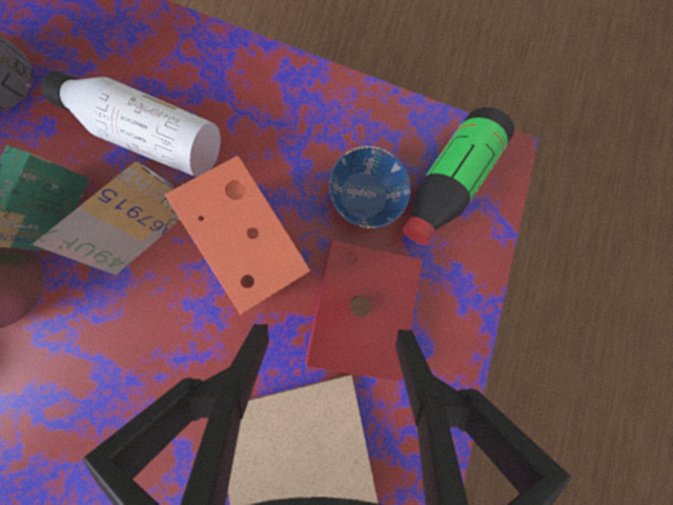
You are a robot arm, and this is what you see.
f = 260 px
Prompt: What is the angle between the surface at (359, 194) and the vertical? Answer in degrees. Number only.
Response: 90

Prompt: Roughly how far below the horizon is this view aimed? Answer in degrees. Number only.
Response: 82

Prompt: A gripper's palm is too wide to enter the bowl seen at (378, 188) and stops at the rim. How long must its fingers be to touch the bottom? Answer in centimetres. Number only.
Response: 3.0

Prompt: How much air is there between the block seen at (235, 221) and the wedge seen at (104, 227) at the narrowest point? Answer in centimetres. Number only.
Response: 1.2

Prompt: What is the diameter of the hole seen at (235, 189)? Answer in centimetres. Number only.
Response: 1.6

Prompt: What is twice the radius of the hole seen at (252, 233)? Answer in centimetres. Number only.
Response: 0.9

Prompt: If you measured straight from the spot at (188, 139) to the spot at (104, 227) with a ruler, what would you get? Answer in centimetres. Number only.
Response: 10.5

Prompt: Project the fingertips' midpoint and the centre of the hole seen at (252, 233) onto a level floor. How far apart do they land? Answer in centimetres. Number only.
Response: 8.2

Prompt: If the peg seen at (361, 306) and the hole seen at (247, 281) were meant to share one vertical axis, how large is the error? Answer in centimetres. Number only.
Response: 10.0

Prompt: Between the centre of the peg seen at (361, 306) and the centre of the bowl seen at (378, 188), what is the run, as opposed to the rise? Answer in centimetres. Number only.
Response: 11.8

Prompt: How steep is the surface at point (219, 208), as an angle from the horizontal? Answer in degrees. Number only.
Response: 0

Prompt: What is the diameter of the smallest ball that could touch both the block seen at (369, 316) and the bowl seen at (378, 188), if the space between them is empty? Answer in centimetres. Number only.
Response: 1.8

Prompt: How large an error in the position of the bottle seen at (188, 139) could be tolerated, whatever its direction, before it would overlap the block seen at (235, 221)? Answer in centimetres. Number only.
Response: 2.7

